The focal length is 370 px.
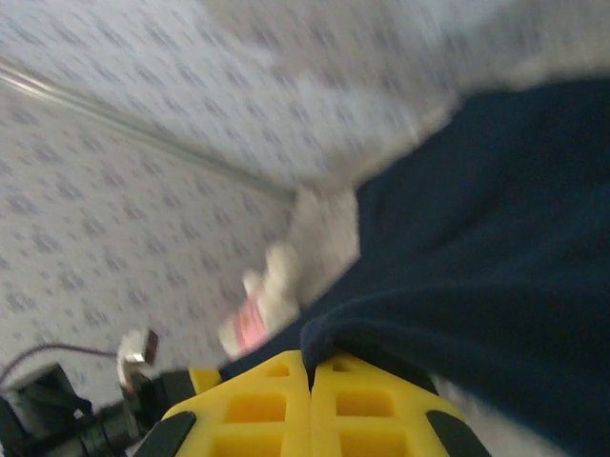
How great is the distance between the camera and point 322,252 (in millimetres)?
779

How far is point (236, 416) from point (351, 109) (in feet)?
2.10

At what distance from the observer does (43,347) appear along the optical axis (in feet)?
2.25

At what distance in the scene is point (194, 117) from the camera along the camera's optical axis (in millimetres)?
778

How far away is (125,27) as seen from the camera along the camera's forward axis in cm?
57.6

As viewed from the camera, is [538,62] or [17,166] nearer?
[538,62]

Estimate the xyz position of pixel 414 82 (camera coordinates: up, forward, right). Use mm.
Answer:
(224, 565, 165)

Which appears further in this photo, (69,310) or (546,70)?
(69,310)

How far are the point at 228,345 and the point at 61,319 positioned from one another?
1.069ft

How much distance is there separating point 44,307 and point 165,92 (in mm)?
471

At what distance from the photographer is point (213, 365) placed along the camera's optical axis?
0.84 m

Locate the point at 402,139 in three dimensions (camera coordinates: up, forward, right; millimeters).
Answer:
(161, 669, 174)

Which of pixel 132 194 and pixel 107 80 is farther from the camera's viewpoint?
pixel 132 194

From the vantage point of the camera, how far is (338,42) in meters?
0.52

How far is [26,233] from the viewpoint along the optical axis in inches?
27.81

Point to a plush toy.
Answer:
(262, 305)

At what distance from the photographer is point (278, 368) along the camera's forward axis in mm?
81

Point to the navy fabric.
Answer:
(486, 248)

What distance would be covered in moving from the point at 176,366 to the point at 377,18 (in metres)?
0.75
